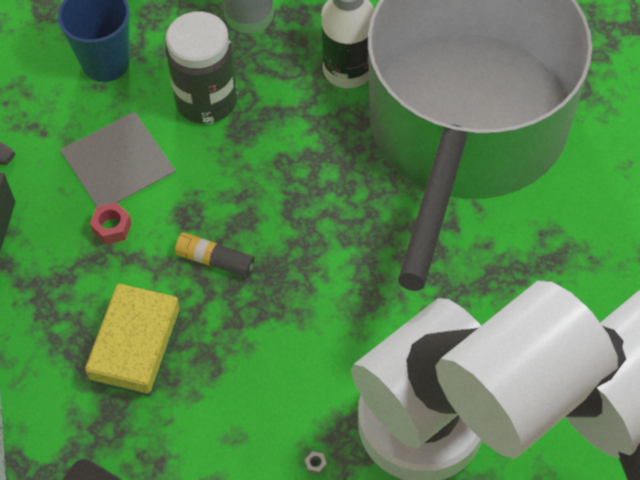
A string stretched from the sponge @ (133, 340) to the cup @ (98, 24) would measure 0.35 meters.
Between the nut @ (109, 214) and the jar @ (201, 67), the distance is 0.16 meters.
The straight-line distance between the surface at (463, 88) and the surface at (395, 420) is 0.41 meters.
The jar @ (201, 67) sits 1.25 meters from the camera.
